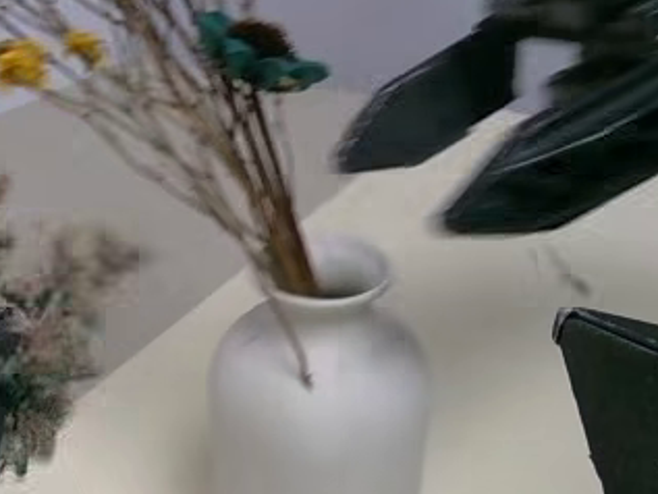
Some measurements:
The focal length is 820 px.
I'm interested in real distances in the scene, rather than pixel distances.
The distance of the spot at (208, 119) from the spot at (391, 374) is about 9.9 cm.
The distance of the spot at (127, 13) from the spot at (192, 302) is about 28.5 cm.
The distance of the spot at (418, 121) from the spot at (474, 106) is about 2.0 cm.
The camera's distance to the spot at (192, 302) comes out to 48.5 cm.
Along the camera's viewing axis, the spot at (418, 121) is 25.6 cm out.
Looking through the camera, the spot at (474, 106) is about 26.4 cm away.
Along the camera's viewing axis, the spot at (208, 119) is 24.1 cm out.
